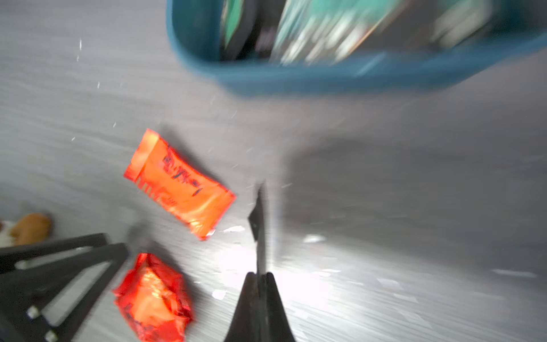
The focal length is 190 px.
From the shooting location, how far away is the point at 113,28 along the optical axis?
0.239 meters

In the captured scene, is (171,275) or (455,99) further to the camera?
(171,275)

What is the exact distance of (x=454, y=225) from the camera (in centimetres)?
14.3

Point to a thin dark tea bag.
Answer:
[260, 213]

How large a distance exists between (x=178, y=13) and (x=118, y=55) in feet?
0.484

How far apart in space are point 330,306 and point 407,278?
0.208 feet

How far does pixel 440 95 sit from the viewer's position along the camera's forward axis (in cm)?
14.9

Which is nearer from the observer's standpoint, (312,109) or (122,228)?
(312,109)

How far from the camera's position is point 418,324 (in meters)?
0.145

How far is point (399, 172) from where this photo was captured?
0.154m

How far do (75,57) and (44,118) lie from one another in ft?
0.294

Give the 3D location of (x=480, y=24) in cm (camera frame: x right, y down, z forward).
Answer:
(15.4, -9.8, 13.7)

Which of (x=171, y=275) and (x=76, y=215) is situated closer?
(x=171, y=275)

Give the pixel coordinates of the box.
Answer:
(296, 79)

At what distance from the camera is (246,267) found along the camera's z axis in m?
0.179

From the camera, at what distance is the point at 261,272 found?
91mm

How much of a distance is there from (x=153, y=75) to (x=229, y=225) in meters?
0.181

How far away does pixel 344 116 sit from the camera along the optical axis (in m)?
0.166

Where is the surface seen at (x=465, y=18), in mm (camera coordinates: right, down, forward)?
(146, -104, 139)
